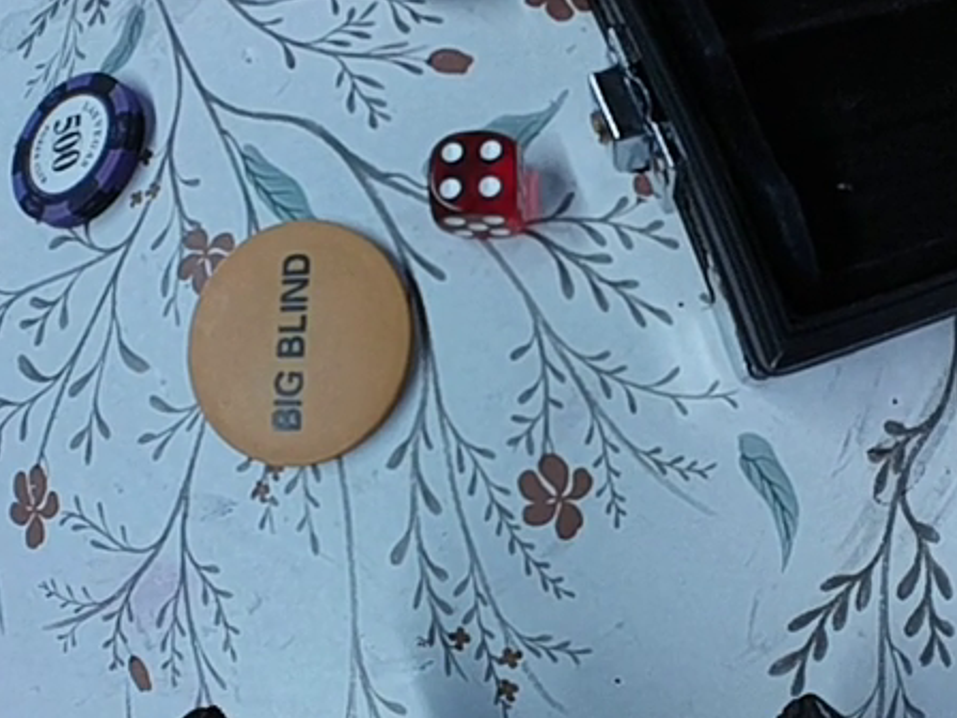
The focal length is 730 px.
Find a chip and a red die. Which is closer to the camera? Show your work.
Chip: pixel (80, 146), depth ≈ 15.0 cm
Red die: pixel (479, 186), depth ≈ 12.3 cm
Depths: 12.3 < 15.0
Closer to the camera: red die
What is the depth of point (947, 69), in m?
0.115
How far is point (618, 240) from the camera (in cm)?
13.3
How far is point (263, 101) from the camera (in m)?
0.150
